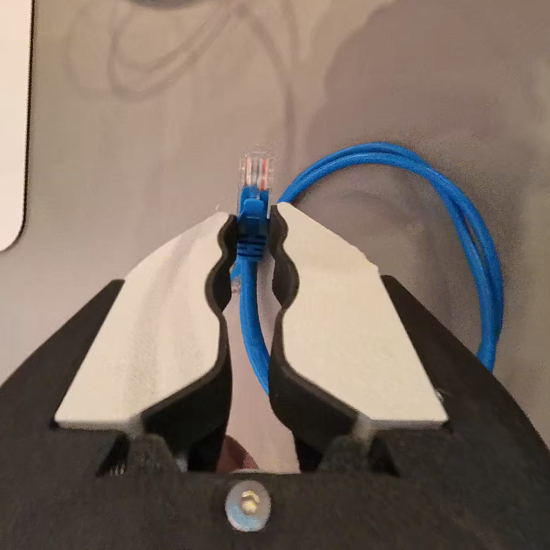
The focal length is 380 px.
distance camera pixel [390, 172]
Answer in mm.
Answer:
Its depth is about 225 mm.
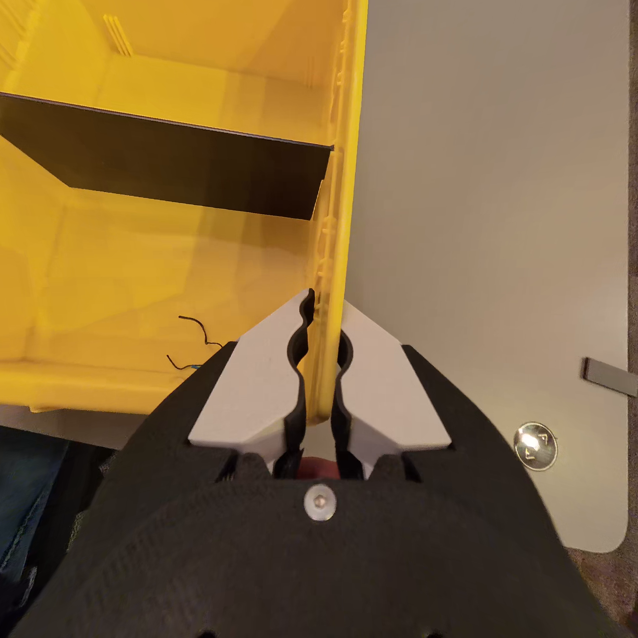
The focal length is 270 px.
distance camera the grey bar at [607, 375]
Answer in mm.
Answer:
Its depth is about 216 mm.
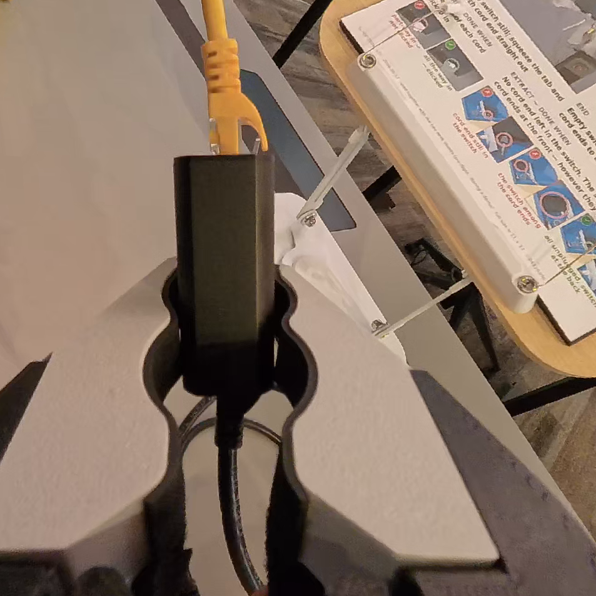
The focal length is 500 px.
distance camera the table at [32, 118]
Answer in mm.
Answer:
Its depth is about 375 mm.
